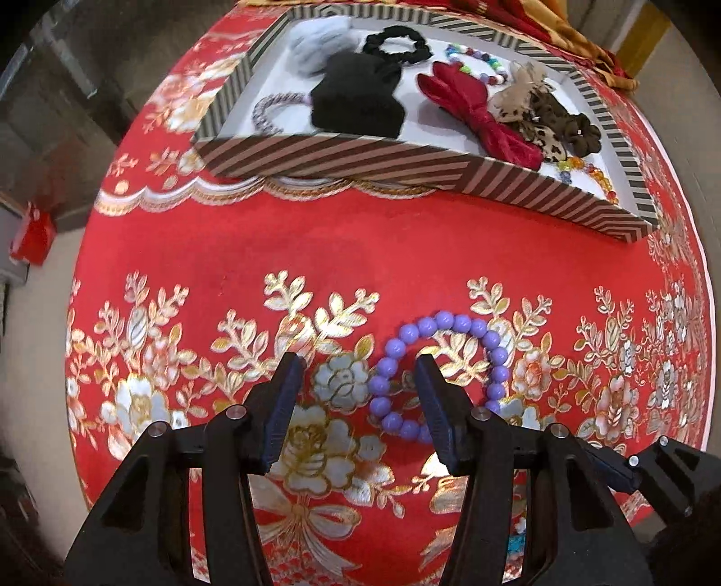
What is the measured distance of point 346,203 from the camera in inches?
5.74

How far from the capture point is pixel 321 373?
0.126 metres

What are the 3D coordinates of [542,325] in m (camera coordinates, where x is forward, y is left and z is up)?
(0.131, -0.105, -0.017)

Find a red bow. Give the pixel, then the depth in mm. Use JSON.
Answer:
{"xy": [468, 105], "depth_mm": 136}

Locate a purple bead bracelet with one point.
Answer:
[450,322]

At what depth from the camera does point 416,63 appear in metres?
0.176

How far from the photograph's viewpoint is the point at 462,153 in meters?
0.111

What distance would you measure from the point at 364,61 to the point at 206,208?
141 mm

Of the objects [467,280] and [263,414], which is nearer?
[263,414]

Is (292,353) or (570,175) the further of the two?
(570,175)

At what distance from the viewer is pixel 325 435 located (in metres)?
0.119

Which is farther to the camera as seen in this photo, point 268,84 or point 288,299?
point 268,84

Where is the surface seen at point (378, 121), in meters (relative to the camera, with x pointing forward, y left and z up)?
(0.124, -0.011, 0.090)

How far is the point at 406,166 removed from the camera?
5.05 inches

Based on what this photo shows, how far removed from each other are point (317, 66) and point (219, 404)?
0.236m

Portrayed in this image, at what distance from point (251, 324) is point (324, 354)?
39 millimetres

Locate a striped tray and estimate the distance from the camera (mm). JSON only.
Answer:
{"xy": [360, 157], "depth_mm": 125}

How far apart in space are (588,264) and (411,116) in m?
0.160

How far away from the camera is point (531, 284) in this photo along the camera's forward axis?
0.137m

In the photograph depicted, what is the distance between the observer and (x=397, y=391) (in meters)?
0.124
